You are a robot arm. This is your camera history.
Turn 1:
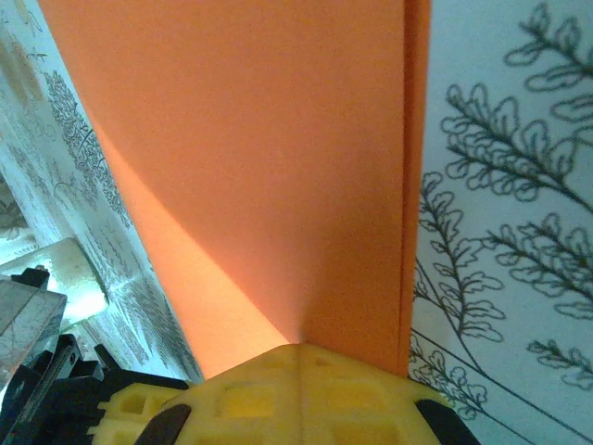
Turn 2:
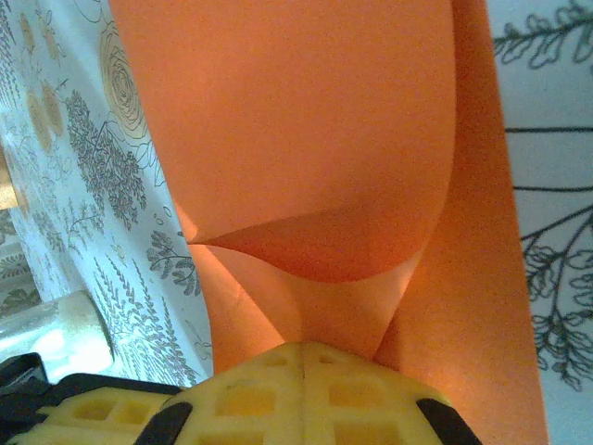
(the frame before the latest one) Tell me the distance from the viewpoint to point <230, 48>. approx. 0.064 metres
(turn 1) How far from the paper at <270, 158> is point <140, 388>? approx. 0.154 metres
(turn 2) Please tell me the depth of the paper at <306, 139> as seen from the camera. approx. 0.074 metres
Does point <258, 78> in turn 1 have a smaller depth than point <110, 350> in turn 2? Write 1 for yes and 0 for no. 1
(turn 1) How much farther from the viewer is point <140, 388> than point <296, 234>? approx. 0.098 metres
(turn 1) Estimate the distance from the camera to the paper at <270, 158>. approx. 0.069 metres
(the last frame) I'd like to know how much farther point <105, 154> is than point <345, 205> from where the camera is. approx. 0.086 metres
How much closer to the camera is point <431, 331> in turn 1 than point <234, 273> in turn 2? 0.046 metres
